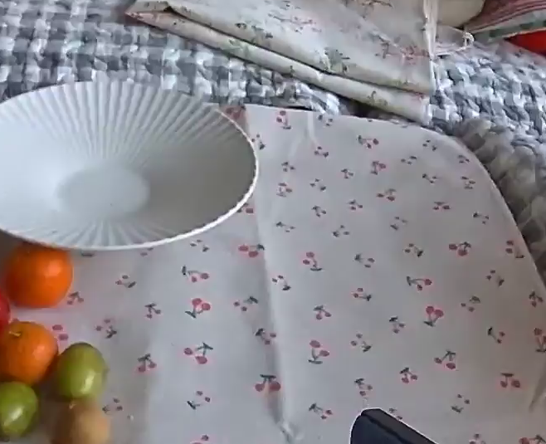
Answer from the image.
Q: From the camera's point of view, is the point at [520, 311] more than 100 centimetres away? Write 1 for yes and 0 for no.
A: 0
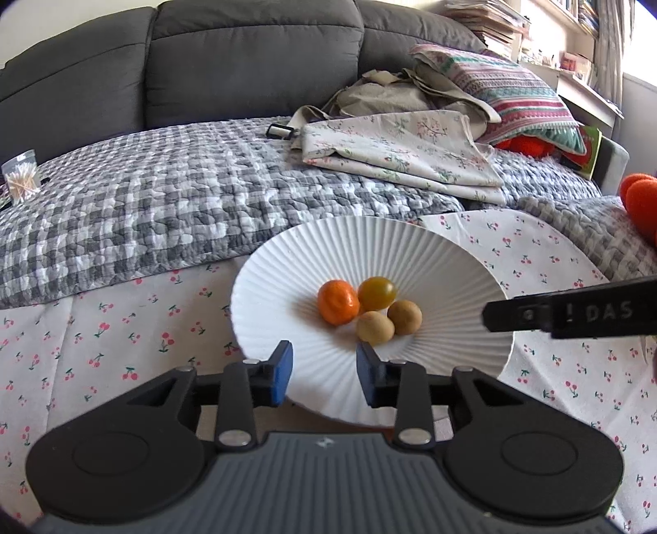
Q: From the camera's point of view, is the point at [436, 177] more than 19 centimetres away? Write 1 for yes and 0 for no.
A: 1
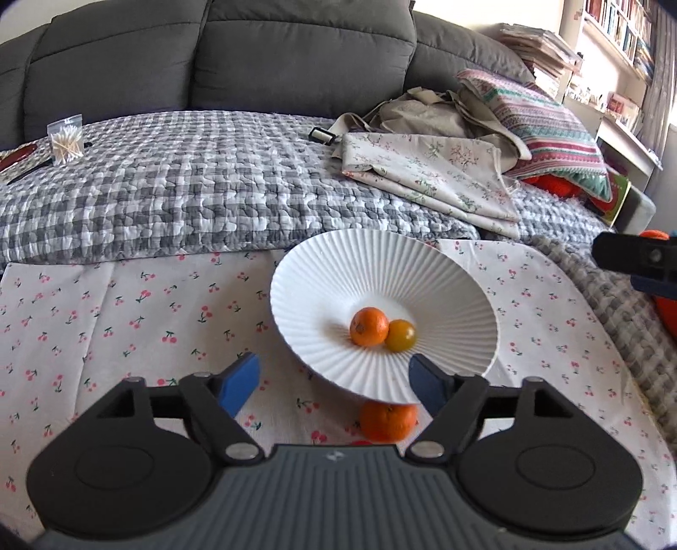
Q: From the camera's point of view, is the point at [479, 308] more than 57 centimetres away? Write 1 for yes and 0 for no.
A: 0
